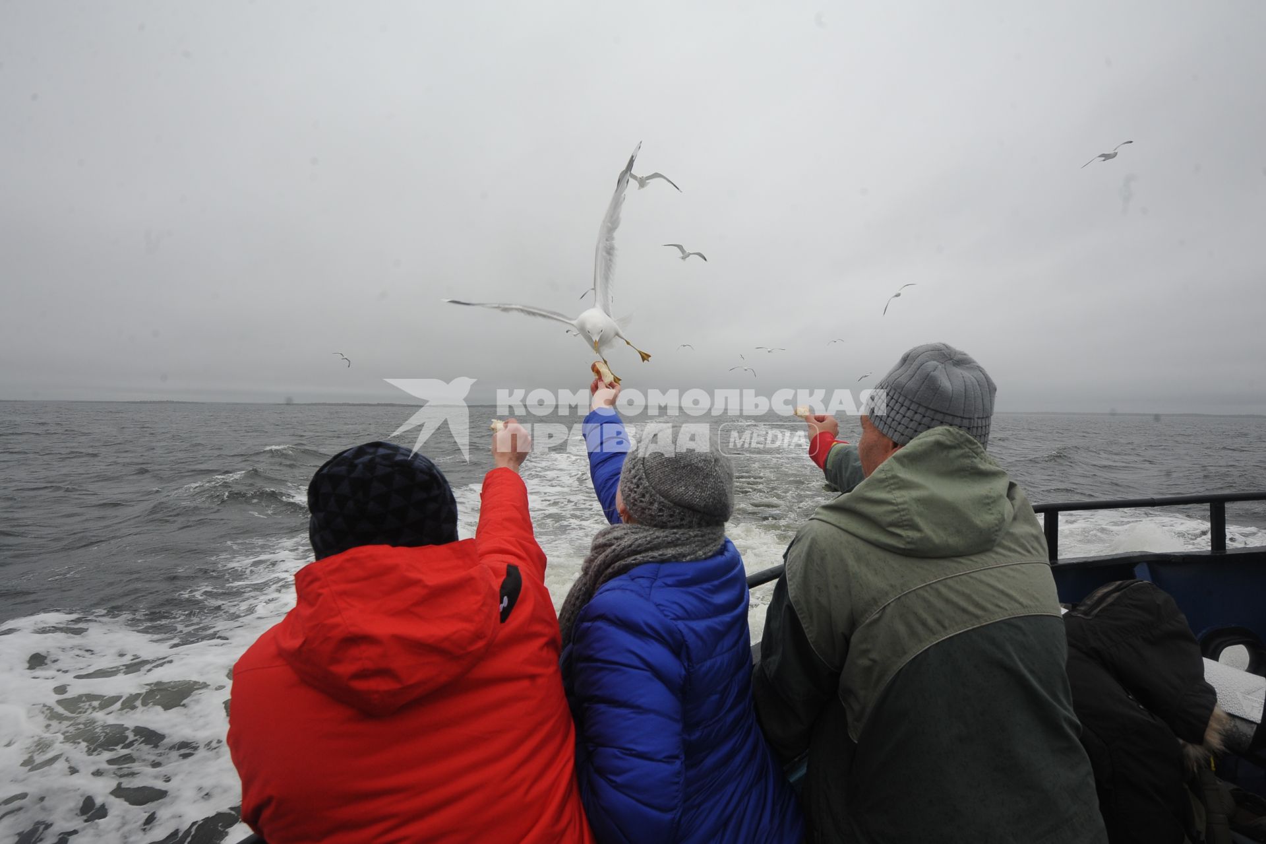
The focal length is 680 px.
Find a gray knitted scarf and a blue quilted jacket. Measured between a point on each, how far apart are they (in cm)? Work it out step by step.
Gray knitted scarf: pixel (632, 555), depth ≈ 124.4 cm
Blue quilted jacket: pixel (668, 696), depth ≈ 113.7 cm
Gap in the image plane ≈ 22.4 cm
Depth gap = 124.4 − 113.7 = 10.7 cm
Total distance = √(gap in the image plane² + depth gap²) = √(22.4² + 10.7²) = 24.8 cm
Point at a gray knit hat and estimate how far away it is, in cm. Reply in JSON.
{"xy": [934, 394], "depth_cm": 130.7}
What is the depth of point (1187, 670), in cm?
132.2
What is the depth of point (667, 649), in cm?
115.2
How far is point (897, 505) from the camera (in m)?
1.073
